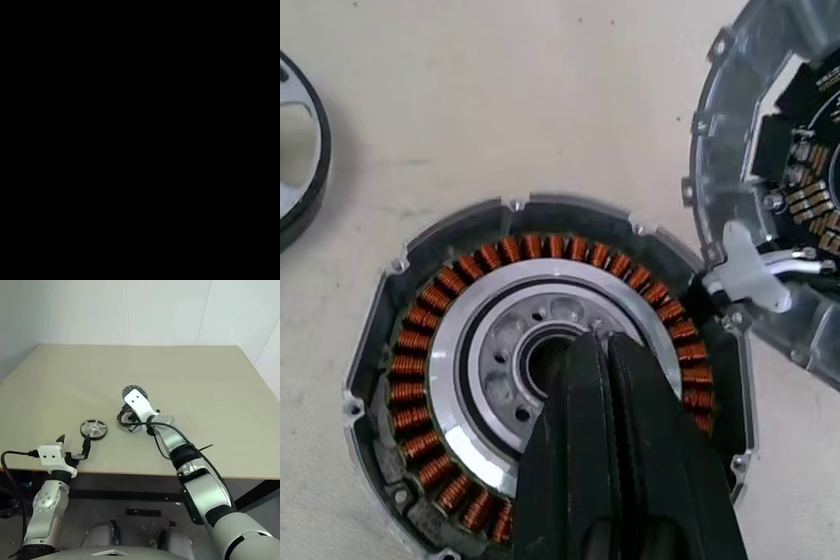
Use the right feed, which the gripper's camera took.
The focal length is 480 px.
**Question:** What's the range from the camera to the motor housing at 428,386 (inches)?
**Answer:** 4.1 inches

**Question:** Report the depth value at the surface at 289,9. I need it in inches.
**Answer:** 6.9 inches

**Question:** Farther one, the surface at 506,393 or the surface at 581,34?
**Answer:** the surface at 581,34

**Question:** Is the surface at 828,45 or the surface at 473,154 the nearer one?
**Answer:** the surface at 828,45

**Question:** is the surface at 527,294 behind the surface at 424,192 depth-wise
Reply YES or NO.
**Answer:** NO

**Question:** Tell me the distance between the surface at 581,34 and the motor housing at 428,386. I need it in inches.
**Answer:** 6.4 inches

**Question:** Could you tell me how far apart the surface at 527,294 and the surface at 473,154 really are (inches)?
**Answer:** 2.6 inches

